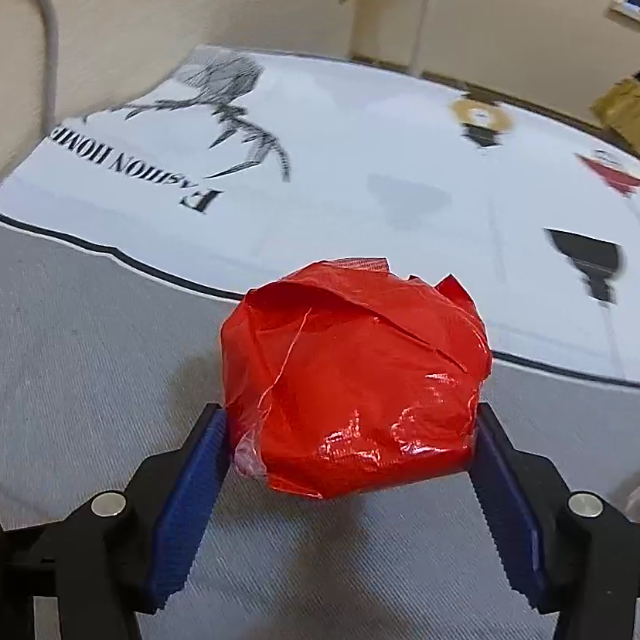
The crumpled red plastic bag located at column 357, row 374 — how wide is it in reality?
2.9 in
